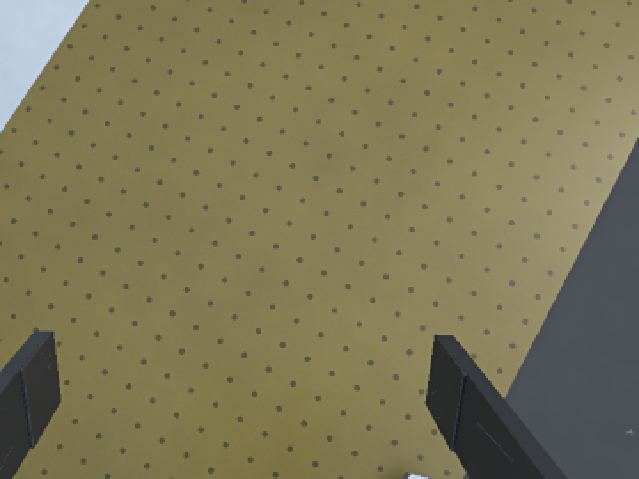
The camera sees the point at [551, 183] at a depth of 0.25 metres.
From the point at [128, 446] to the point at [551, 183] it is 0.20 metres.
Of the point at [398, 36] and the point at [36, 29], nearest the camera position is the point at [398, 36].
